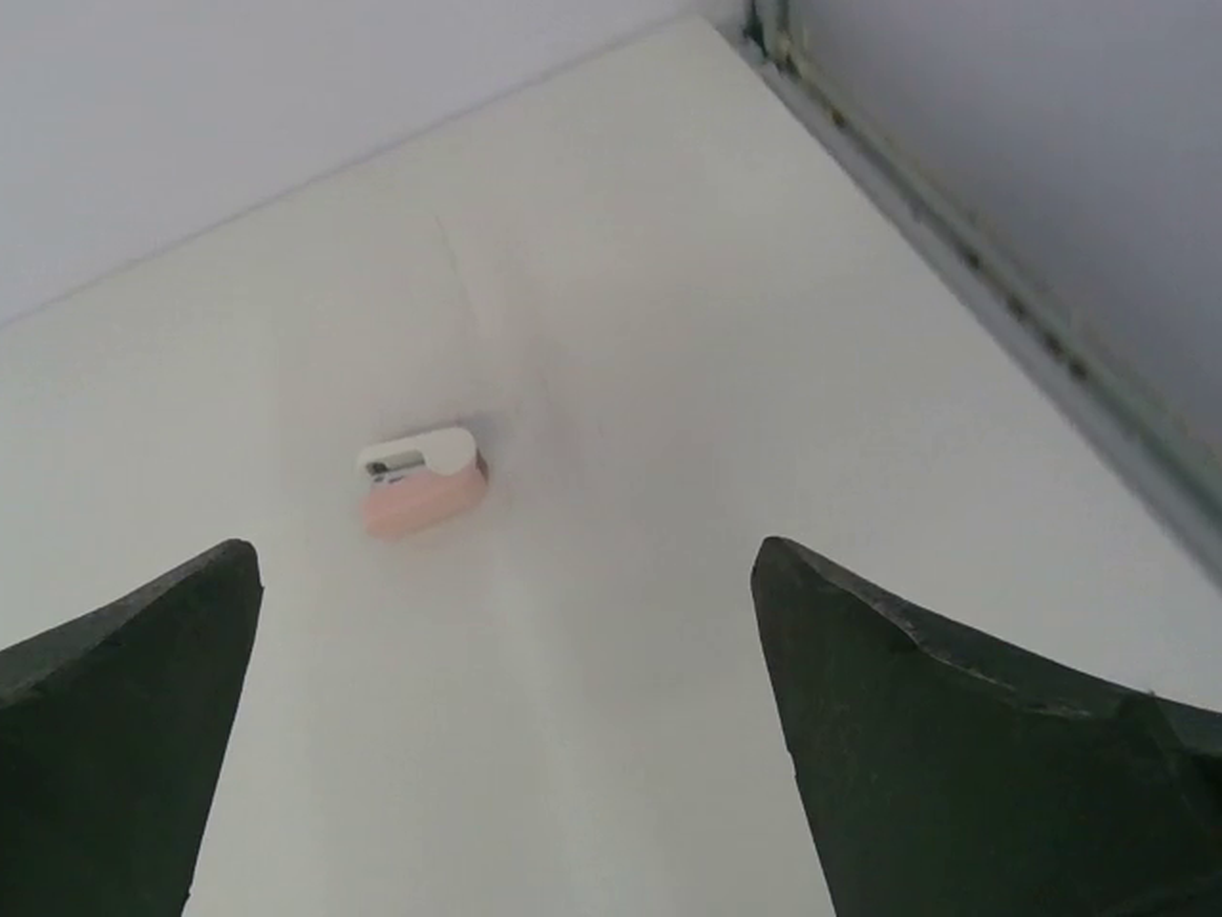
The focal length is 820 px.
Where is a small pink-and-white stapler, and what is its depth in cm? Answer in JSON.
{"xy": [426, 469], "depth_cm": 39.6}
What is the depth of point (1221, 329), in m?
0.325
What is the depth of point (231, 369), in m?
0.508
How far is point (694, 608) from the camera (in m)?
0.345
